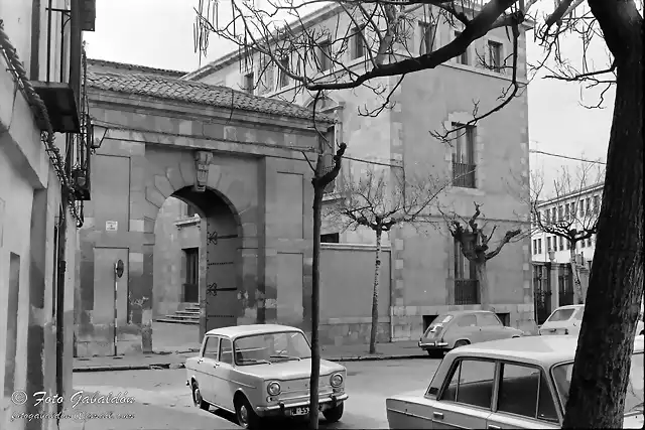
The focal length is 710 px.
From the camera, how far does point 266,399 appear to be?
9.50m

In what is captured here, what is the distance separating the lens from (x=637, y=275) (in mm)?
3420

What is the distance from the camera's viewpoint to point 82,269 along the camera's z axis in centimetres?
1827

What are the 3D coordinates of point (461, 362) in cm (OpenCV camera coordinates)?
(114, 121, 582)

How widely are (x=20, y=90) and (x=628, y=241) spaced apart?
414 cm

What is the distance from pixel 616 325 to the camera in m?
3.39

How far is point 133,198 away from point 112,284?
2410 mm

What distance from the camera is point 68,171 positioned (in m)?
9.60

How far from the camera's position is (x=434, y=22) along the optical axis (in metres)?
6.97

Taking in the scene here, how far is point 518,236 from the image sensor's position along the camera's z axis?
92.5 feet

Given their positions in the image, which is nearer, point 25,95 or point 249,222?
point 25,95

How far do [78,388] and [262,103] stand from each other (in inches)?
442

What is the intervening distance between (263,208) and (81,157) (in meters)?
9.84

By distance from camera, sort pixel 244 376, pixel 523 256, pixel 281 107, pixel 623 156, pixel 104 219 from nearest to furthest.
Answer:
pixel 623 156
pixel 244 376
pixel 104 219
pixel 281 107
pixel 523 256

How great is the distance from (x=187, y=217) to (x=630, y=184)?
32565mm

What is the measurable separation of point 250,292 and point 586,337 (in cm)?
1786

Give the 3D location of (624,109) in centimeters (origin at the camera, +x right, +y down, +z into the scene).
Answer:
(150, -53, 353)

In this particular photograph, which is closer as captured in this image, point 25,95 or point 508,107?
point 25,95

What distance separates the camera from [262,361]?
10.5 m

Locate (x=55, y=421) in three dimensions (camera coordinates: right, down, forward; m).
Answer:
(-3.13, 2.42, 8.30)

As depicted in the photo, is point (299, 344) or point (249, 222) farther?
point (249, 222)

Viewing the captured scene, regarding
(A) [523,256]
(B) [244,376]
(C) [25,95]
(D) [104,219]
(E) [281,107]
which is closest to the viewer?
(C) [25,95]

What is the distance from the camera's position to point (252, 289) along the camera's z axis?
20.9 meters
